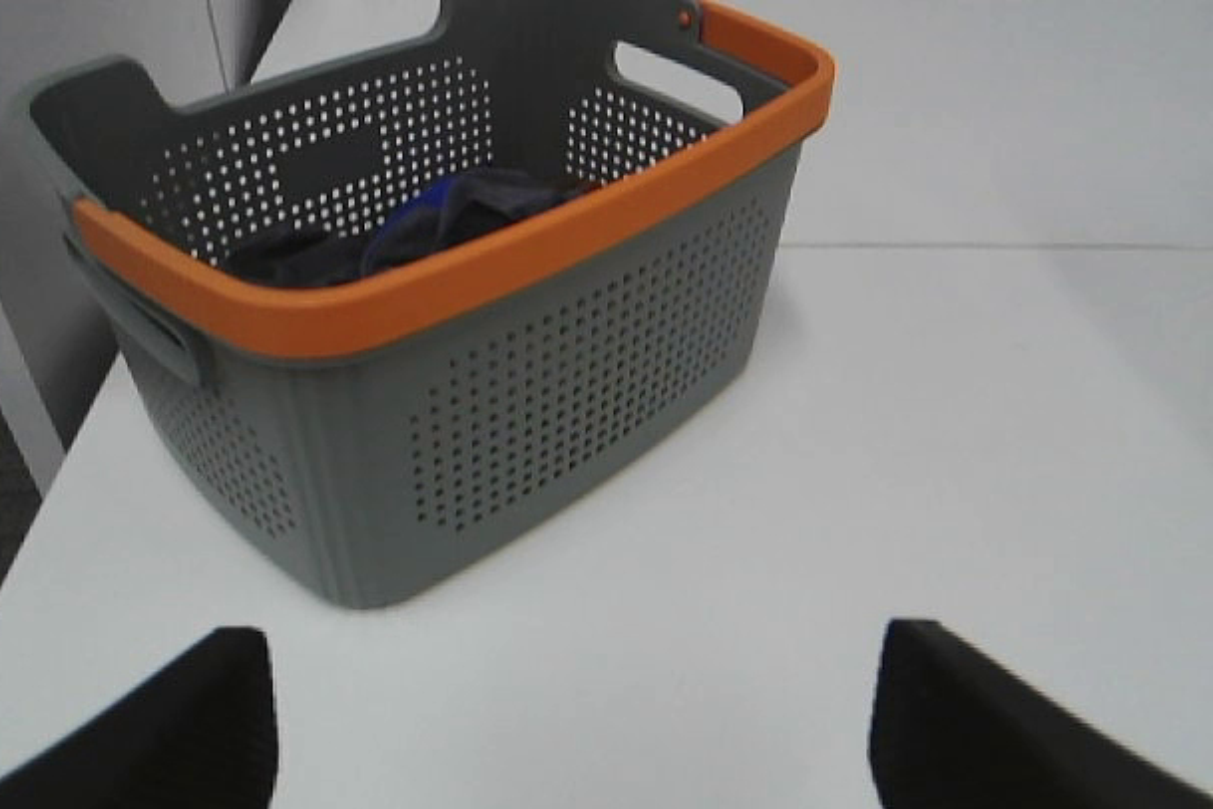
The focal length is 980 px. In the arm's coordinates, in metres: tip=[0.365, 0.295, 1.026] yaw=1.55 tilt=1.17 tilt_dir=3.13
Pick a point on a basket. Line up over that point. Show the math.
Basket: at (383, 427)
Where the gripper would land: below the image
Gap right in the image ~ -0.075 m
Gap up in the image ~ 0.228 m
Image right, in the arm's axes = (cos(yaw), sin(yaw)) = (cos(1.55), sin(1.55)) = (0.021, 1.000)
Image up, in the arm's axes = (-sin(yaw), cos(yaw)) = (-1.000, 0.021)
Move = gap right * image right + gap up * image up = -0.075 * (0.021, 1.000) + 0.228 * (-1.000, 0.021) = (-0.230, -0.070) m
Goal = tip + move = (0.365, 0.295) + (-0.230, -0.070) = (0.135, 0.225) m
Distance to move = sqrt((-0.230)**2 + (-0.070)**2) = 0.240 m
Lined up before the move (within 0.02 m)? 0.240 >= 0.02, so no
